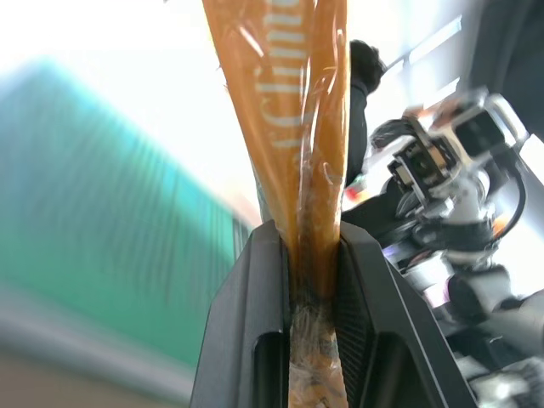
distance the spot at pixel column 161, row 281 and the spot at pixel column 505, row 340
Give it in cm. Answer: 33.6 centimetres
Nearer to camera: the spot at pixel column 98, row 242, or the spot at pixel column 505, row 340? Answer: the spot at pixel column 98, row 242
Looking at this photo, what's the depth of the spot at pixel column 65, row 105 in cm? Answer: 22.1 centimetres
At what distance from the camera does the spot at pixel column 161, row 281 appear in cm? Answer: 19.3 centimetres
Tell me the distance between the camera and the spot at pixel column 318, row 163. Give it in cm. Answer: 6.8 centimetres
